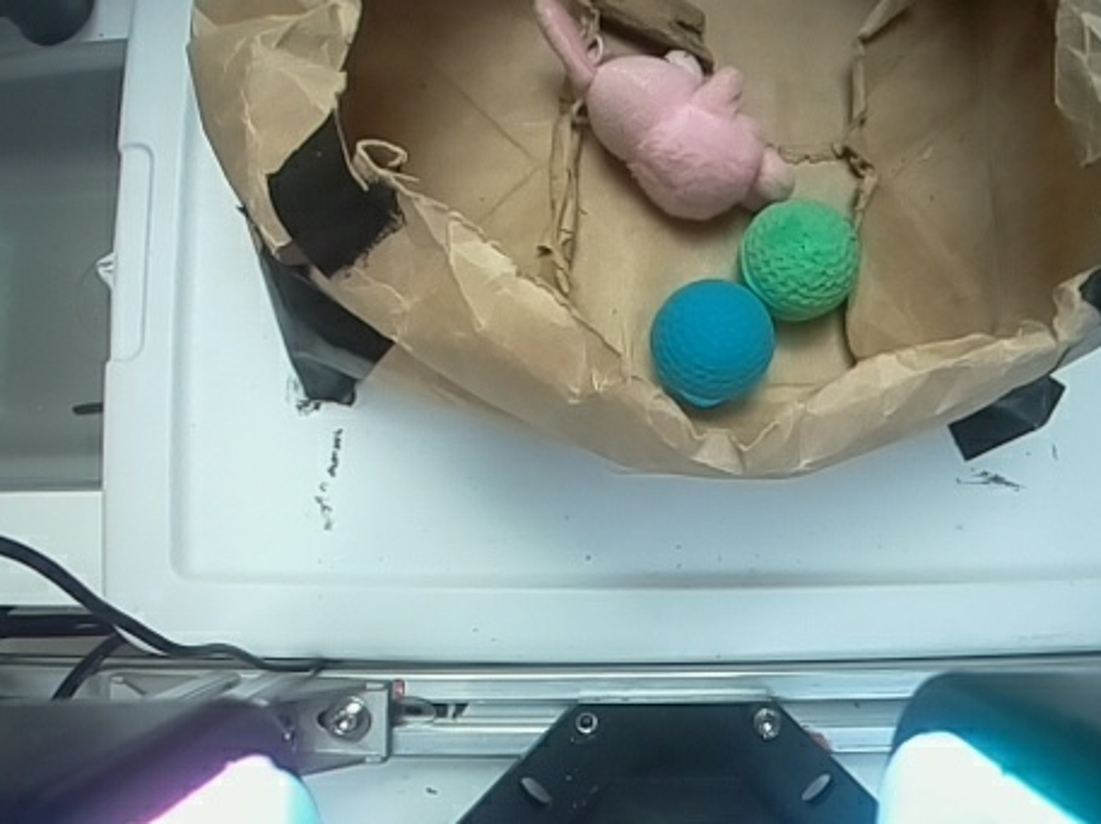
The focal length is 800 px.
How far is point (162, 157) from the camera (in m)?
0.295
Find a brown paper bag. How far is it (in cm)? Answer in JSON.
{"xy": [562, 374], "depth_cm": 16.8}
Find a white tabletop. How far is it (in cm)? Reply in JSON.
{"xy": [632, 511], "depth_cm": 28.2}
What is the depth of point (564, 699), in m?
0.279
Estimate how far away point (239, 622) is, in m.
0.284
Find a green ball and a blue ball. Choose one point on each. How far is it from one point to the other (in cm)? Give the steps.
Green ball: at (801, 263), depth ~ 25.2 cm
Blue ball: at (709, 345), depth ~ 25.4 cm
Offset in the image plane ~ 3.9 cm
Depth offset = 25.4 - 25.2 = 0.2 cm
Total distance = sqrt(offset in the image plane**2 + depth offset**2) = sqrt(3.9**2 + 0.2**2) = 3.9 cm
